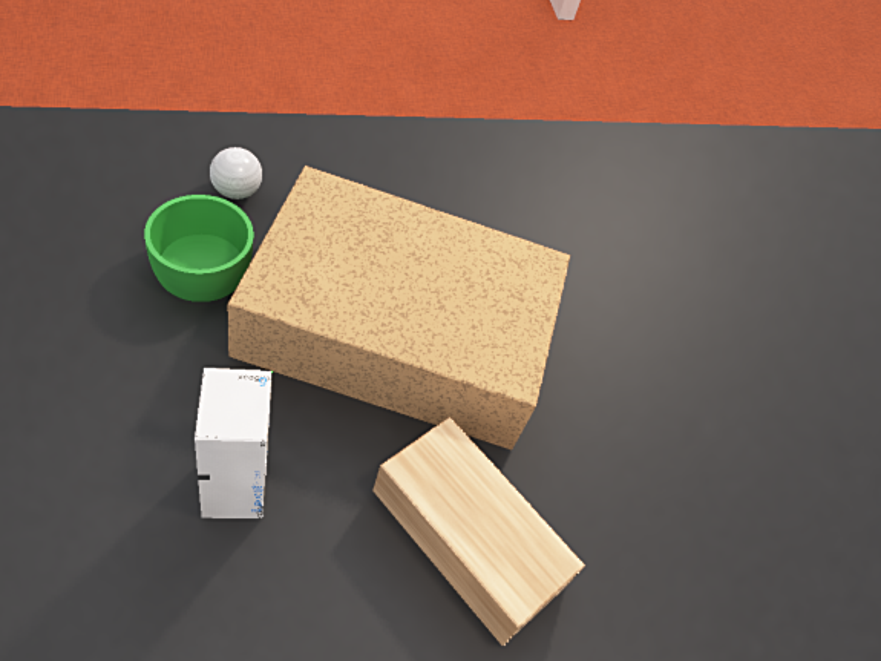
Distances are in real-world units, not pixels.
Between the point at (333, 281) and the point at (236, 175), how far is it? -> 115 mm
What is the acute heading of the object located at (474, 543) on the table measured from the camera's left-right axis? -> 49°
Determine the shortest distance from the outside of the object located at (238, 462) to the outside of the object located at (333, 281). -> 49 mm
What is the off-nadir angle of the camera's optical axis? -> 37°
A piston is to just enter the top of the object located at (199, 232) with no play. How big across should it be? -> 54 mm
